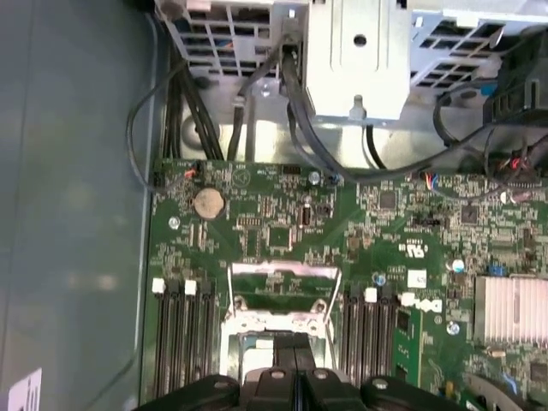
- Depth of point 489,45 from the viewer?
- 18.6 centimetres from the camera.
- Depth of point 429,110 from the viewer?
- 25.4 centimetres from the camera.
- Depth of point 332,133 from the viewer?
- 25.2 centimetres from the camera.
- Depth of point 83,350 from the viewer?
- 15.7 centimetres from the camera.
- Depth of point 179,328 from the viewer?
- 22.4 centimetres from the camera.
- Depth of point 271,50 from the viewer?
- 20.4 centimetres from the camera.
